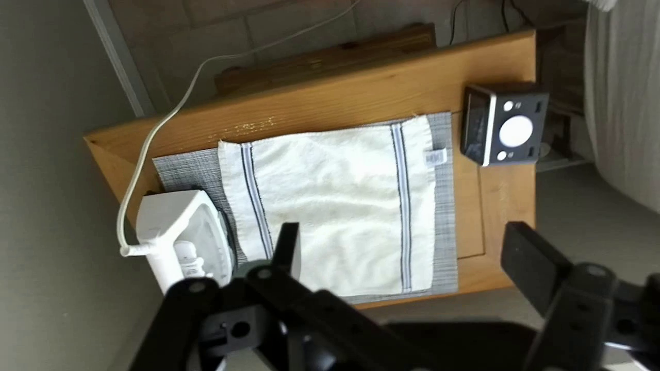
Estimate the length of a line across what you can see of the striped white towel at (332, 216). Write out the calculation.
Physical size ~ 34.8 cm
Endpoints: (237, 229), (452, 202)
Size in pixels = sqrt((452 - 237)**2 + (229 - 202)**2) = 217 px
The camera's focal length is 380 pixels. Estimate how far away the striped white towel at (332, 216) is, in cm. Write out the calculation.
Distance from the camera = focal length * physical size / size in pixels = 380 * 34.8 / 217 = 60.9 cm
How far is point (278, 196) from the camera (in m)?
0.59
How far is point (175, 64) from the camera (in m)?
1.15
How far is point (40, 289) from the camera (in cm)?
71.9
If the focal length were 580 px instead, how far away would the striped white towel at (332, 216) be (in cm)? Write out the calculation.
Distance from the camera = focal length * physical size / size in pixels = 580 * 34.8 / 217 = 93.0 cm
